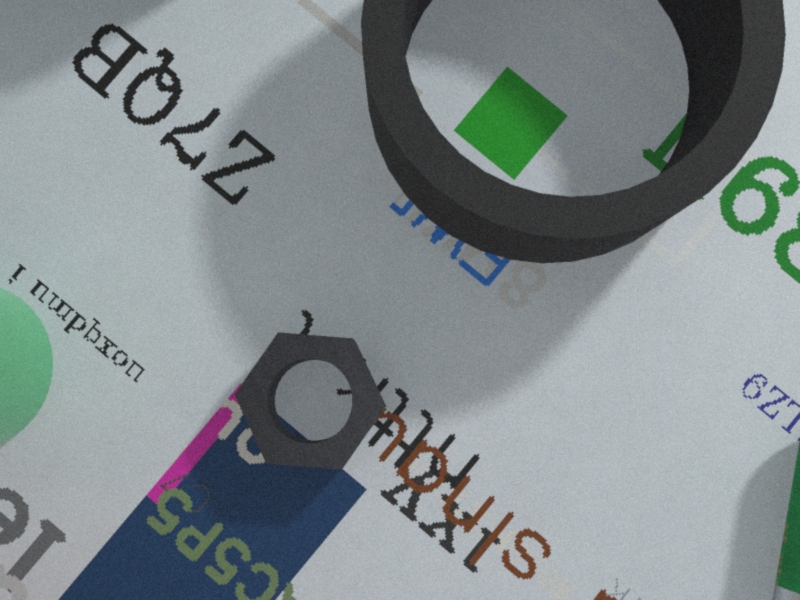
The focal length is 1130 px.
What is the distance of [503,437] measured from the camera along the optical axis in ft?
0.963

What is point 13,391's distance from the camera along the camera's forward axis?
26.7 cm

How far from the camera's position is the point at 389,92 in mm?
252

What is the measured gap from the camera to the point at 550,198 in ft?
0.820

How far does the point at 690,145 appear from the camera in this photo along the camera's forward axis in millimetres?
270

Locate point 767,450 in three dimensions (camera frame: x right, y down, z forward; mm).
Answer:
(95, 39, 293)

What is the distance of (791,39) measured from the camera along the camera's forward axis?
30.2cm

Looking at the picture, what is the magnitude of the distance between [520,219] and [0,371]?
4.79 inches

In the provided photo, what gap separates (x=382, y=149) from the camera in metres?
0.289

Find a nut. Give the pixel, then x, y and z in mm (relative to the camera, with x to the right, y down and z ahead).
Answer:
[266, 414], at (-33, 28, 277)

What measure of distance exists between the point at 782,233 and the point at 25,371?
195 millimetres

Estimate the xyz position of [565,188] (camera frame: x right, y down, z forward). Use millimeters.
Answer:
(44, -29, 299)

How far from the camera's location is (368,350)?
0.968ft

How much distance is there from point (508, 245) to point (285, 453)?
74 mm

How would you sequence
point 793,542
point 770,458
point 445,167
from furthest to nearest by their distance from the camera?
point 770,458 > point 793,542 > point 445,167

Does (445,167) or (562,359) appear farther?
(562,359)

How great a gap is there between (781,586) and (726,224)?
0.303ft

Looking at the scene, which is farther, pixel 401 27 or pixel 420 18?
pixel 420 18
